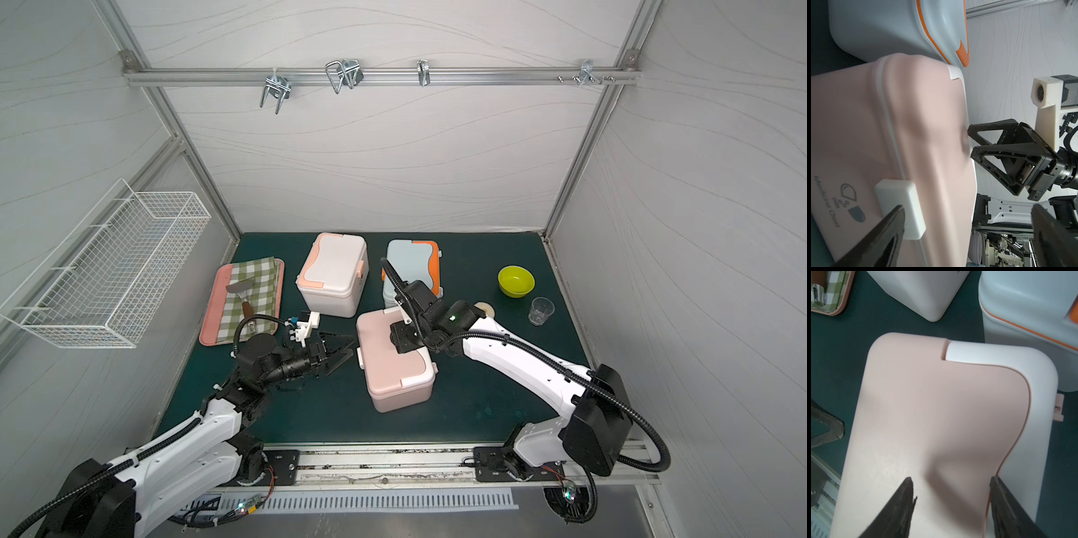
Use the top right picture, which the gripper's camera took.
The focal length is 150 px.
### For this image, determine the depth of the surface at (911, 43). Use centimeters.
19.2

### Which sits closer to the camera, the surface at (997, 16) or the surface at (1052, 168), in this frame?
surface at (1052, 168)

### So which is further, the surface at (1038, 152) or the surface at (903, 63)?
surface at (1038, 152)

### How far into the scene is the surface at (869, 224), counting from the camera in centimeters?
15.6

